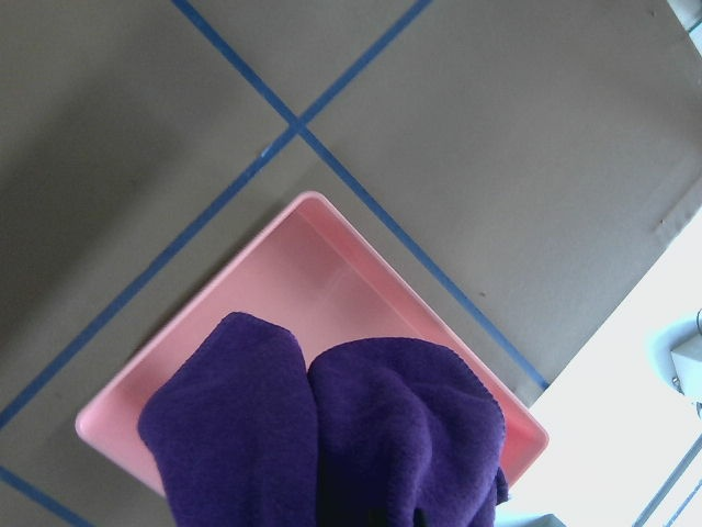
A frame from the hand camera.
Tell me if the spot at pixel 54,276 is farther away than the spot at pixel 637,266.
no
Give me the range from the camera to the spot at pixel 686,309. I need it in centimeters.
The spot at pixel 686,309 sits about 59.3 cm away.
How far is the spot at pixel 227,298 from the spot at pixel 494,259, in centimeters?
About 26.6 cm apart.
